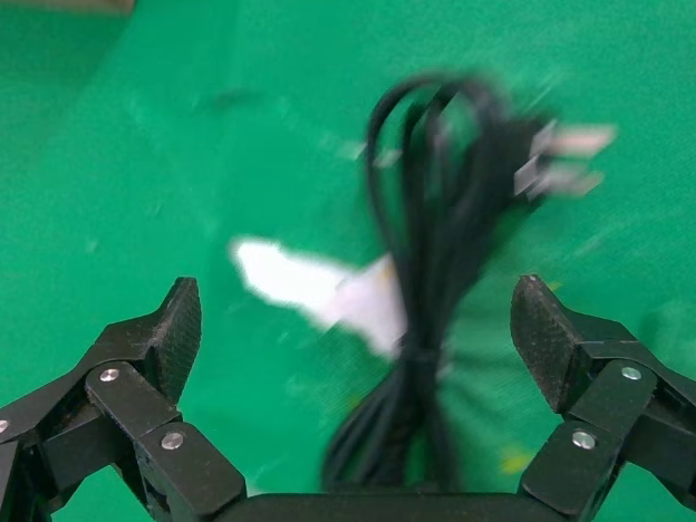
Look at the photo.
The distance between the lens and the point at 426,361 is 21.8 centimetres.
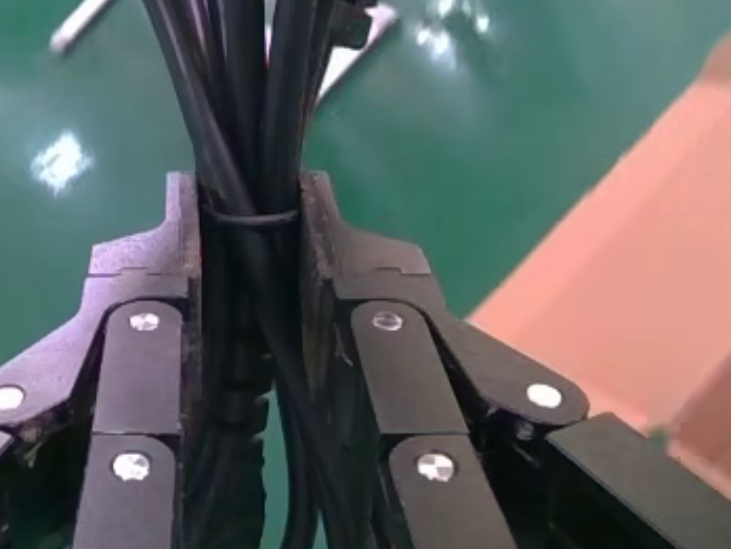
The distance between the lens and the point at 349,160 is 158.8 centimetres.
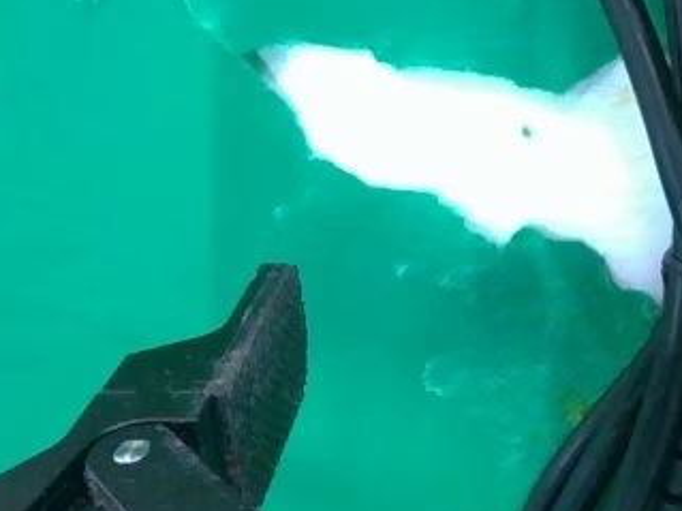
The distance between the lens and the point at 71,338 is 23.8 centimetres.
